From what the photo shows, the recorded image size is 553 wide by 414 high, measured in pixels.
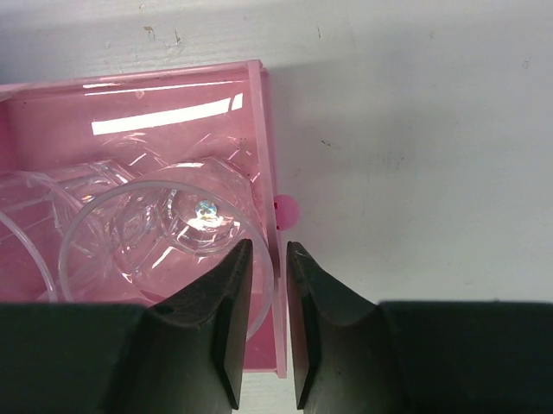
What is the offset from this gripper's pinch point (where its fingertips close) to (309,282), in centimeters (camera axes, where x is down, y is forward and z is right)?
(0.2, -5.5, 1.3)

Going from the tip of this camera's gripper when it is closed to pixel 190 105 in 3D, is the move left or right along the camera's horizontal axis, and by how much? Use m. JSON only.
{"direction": "left", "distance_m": 0.047}

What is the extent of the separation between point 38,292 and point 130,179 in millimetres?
93

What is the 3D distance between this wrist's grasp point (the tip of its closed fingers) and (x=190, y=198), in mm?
87

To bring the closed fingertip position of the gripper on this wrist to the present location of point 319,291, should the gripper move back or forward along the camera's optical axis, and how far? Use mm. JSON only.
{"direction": "back", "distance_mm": 62}

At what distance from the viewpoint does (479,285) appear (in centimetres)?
23.2

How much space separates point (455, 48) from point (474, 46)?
0.033 feet

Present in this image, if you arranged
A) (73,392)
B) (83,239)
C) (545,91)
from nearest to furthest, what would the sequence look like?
1. (73,392)
2. (545,91)
3. (83,239)

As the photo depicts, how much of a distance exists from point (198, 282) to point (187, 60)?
14.5cm

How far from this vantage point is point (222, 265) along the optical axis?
109mm

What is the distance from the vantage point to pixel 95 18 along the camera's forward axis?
0.610 ft

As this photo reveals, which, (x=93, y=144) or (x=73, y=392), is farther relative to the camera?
(x=93, y=144)

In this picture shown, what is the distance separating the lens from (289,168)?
209 millimetres

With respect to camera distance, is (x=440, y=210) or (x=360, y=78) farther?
(x=440, y=210)

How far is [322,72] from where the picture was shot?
0.191 metres

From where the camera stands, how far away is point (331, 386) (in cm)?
5.4

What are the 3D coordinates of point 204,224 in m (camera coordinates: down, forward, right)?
(0.012, 0.219, -0.045)

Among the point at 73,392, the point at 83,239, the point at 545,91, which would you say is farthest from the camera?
the point at 83,239

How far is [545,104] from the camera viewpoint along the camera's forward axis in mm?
192

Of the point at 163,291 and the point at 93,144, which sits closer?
the point at 93,144

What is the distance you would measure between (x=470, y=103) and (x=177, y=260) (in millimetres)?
205

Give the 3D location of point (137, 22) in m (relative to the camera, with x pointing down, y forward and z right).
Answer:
(-0.101, 0.186, -0.076)

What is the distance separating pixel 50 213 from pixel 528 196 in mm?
307

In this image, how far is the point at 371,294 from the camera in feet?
0.780

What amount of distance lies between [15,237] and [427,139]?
0.847 ft

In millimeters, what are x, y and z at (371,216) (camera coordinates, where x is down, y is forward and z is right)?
(7, 219, 62)

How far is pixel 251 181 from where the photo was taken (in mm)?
216
